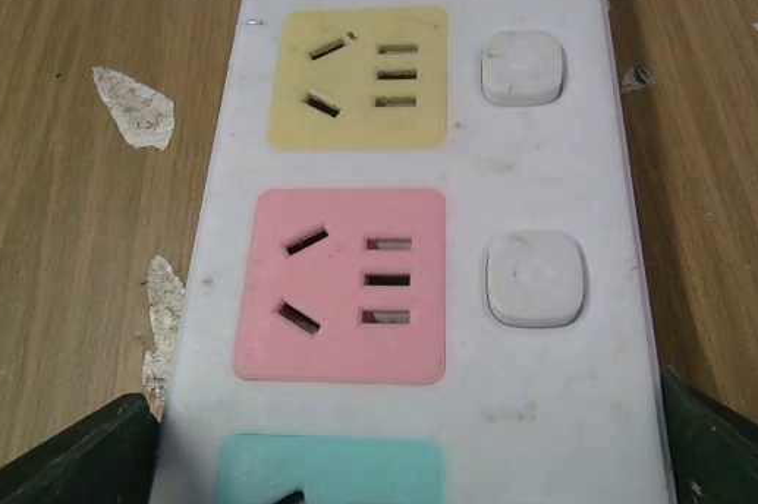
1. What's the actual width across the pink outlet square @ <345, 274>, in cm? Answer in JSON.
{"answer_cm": 3.3}
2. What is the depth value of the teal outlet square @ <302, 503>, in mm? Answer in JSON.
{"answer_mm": 82}
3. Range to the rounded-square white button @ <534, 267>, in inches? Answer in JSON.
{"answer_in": 3.6}
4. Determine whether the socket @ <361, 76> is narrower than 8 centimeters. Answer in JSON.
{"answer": true}
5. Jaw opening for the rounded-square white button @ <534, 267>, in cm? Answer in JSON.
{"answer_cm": 1.5}
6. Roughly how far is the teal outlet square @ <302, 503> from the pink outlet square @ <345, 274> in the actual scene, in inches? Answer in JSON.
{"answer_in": 1.4}
